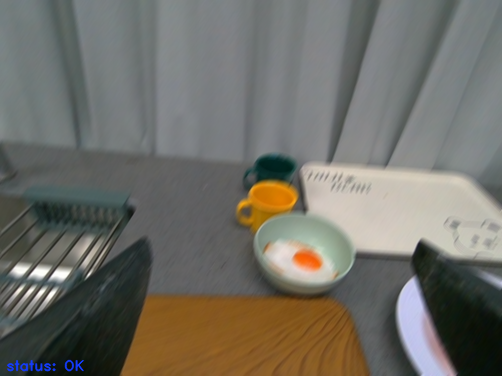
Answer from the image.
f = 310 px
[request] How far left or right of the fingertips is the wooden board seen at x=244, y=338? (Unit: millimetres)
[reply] left: 16
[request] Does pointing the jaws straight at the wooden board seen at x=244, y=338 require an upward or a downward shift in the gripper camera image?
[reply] down
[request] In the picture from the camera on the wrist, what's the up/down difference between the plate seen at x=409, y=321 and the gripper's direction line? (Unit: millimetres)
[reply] down: 243
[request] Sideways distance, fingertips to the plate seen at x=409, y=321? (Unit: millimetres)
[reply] right: 178
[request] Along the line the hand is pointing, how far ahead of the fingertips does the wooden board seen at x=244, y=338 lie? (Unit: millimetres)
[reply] 145
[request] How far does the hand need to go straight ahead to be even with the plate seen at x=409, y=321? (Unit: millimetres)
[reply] 162
